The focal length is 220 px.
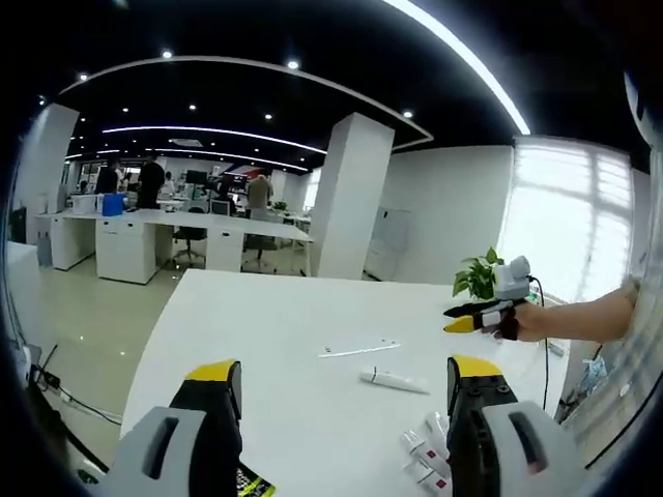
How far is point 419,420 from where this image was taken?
1.139ft

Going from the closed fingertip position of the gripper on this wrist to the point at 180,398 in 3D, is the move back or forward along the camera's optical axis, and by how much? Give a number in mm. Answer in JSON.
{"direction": "back", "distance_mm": 67}

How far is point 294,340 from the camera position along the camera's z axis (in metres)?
0.572

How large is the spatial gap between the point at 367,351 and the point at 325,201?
251.0cm

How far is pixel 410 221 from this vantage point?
3.239 meters

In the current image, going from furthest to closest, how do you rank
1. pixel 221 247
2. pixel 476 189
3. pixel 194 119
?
1. pixel 194 119
2. pixel 476 189
3. pixel 221 247

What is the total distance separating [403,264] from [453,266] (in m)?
0.879

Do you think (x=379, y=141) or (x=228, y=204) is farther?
(x=228, y=204)

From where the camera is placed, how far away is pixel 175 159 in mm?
4445

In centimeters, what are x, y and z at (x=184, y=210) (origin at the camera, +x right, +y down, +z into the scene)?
(-235.3, -77.8, 261.1)

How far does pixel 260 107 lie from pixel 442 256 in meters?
3.753

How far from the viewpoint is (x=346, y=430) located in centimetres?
31.4

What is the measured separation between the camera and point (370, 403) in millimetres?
393

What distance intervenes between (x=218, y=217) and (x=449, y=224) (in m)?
3.114

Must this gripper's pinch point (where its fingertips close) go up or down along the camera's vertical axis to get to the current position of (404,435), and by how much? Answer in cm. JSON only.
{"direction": "down", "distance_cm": 27.9}

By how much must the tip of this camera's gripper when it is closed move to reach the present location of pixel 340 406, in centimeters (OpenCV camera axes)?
(0.0, 23.9, 24.8)

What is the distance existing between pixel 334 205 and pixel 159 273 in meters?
2.433

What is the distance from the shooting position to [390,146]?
270.5cm

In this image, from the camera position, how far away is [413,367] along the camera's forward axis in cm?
54.1

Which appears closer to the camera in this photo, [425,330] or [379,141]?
[425,330]

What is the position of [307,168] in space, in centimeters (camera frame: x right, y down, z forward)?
(-88.8, -243.3, 524.9)

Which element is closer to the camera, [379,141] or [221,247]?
[221,247]

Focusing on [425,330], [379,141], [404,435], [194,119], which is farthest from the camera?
[194,119]

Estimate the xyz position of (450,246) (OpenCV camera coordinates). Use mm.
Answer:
(1420, -202, 2616)

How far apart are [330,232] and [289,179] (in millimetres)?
3367

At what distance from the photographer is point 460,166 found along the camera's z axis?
2480 millimetres

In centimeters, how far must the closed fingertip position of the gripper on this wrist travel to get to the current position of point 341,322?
62.4
